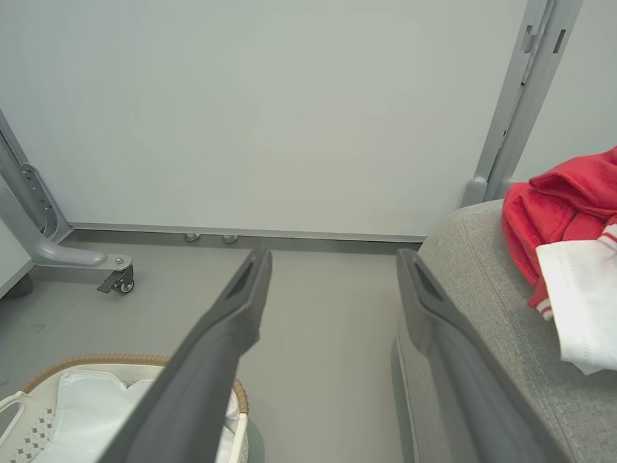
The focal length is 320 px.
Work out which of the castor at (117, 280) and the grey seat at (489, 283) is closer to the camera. the grey seat
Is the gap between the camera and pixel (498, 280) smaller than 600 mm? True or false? true
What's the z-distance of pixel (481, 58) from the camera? approx. 496 mm
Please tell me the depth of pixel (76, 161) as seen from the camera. approx. 682 mm
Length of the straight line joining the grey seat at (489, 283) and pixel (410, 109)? approx. 384 mm
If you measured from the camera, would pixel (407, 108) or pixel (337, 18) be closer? pixel (337, 18)
